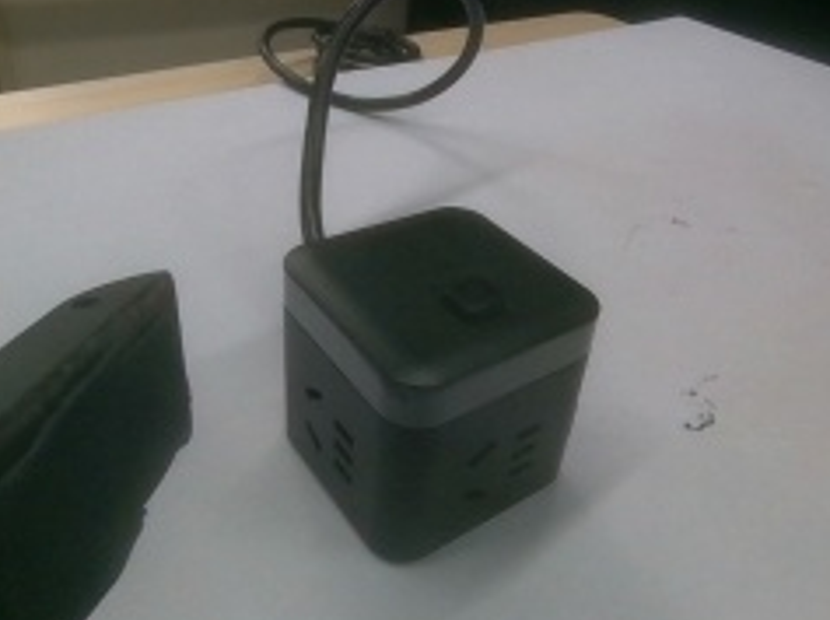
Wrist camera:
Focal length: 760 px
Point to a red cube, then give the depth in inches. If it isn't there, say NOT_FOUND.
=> NOT_FOUND
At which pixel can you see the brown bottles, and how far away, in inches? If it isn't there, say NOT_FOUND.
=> NOT_FOUND
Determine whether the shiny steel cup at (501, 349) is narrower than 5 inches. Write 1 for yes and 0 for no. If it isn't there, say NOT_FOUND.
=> NOT_FOUND
Looking at the cube at (439, 373), how wide is it? If it isn't there, say NOT_FOUND.
=> 2.8 inches, roughly.
